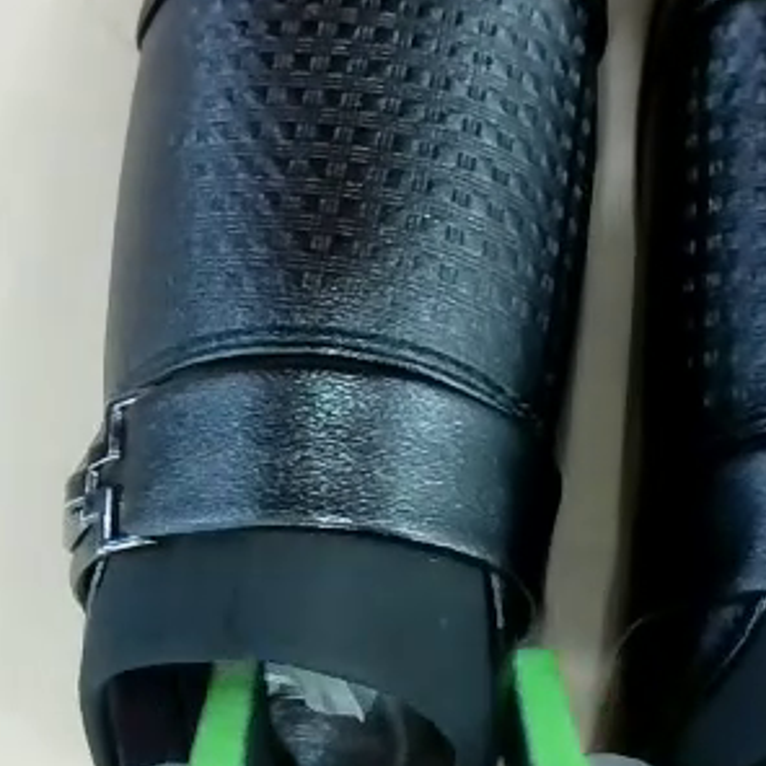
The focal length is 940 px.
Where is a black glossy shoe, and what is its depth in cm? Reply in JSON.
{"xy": [317, 480], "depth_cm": 11.5}
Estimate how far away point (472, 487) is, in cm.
12.1
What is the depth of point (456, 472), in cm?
12.0
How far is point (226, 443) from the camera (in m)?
0.119
